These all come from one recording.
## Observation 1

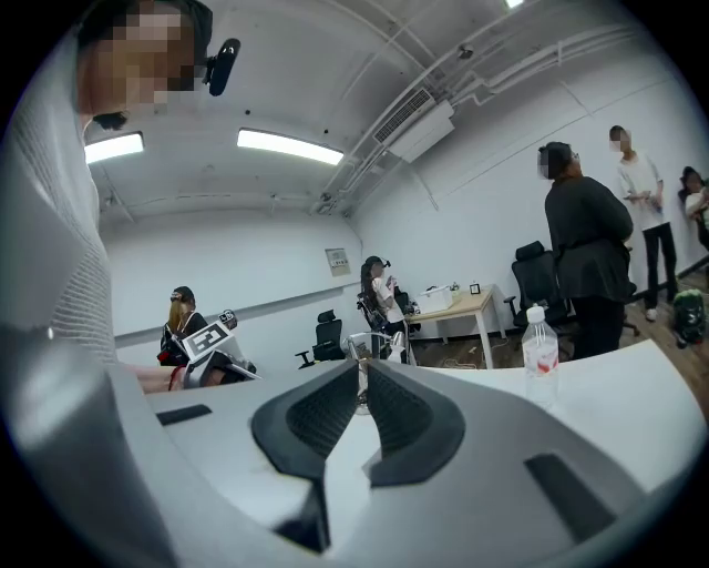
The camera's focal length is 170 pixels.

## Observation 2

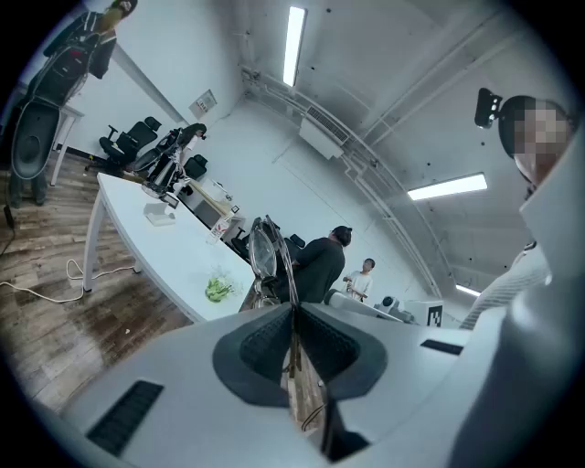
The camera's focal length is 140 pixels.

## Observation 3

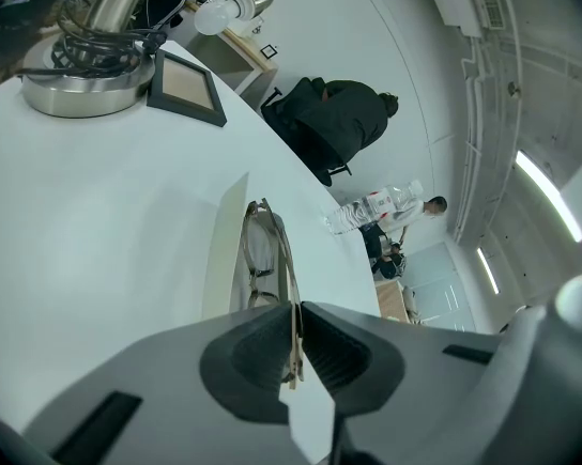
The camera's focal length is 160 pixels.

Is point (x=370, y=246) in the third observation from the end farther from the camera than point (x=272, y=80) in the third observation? yes
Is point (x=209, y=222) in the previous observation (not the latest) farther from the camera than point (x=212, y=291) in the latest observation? yes
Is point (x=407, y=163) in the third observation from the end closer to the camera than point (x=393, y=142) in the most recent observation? no
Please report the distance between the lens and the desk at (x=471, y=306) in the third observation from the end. 1.29 meters
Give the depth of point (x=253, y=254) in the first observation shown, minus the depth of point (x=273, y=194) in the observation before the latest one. -0.46 meters
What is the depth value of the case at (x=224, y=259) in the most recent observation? 0.10 meters
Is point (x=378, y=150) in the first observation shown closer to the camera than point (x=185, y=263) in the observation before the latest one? no
